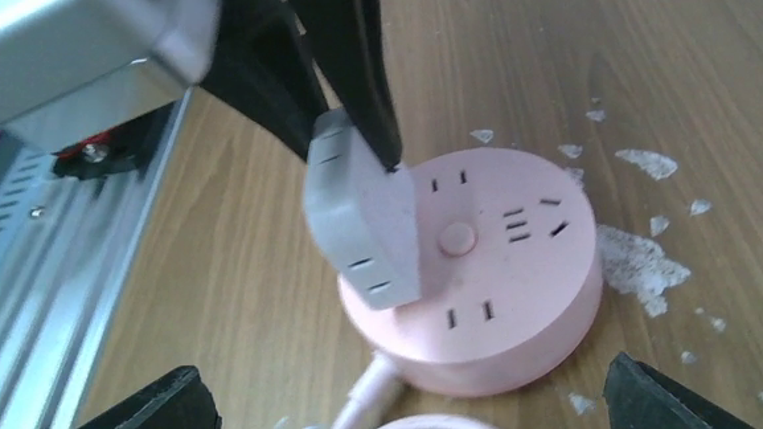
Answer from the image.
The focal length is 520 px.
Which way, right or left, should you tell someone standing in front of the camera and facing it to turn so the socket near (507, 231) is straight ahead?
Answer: left
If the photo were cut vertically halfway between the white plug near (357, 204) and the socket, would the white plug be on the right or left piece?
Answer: left
